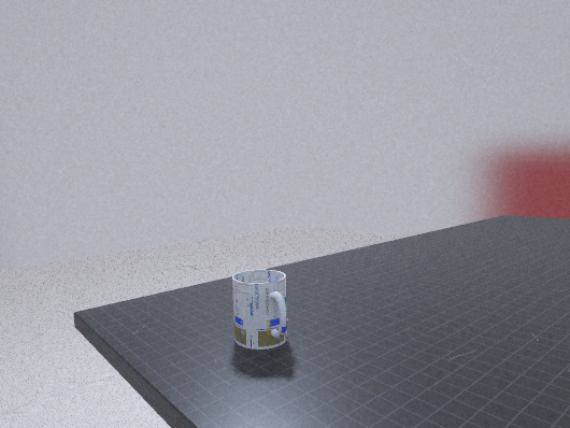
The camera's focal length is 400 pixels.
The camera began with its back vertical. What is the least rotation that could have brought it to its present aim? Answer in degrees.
6°
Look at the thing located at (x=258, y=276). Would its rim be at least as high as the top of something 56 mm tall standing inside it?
yes
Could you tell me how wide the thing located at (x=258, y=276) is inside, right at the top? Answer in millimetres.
70 mm
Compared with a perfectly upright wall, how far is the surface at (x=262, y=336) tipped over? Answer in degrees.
0°
